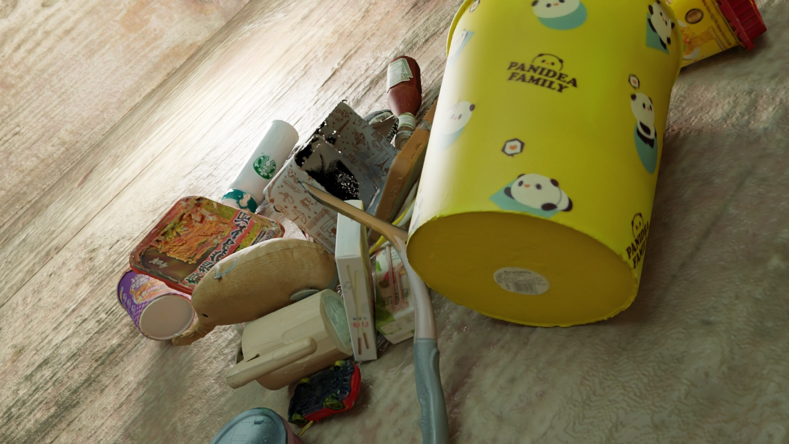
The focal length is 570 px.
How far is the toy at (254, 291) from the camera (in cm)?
68.1
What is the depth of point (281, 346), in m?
0.57
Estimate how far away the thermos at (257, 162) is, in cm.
104.9
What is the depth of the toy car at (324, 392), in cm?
59.3
